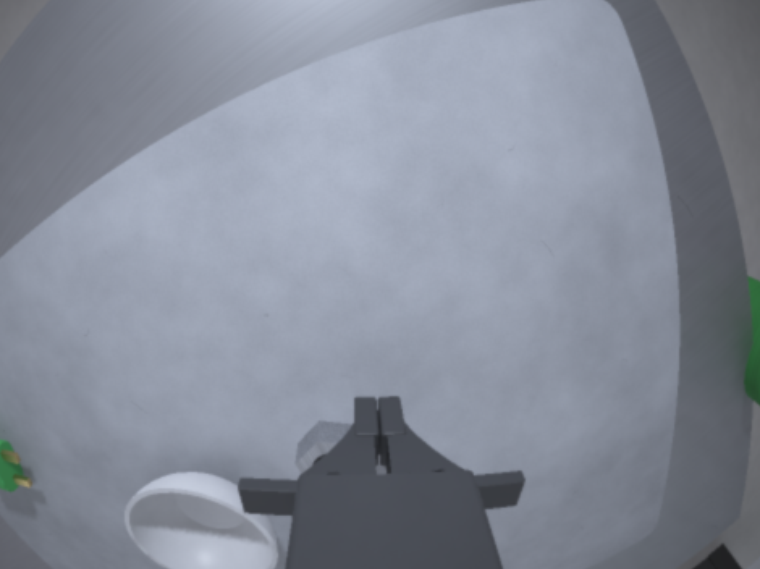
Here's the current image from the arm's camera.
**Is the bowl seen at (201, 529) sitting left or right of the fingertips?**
Going by the photo, left.

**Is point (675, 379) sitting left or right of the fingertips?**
Going by the photo, right.

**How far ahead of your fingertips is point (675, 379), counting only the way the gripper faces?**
Approximately 0.021 meters.

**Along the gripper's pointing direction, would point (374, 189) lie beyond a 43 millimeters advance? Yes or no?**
no

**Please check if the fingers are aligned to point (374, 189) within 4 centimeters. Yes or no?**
no

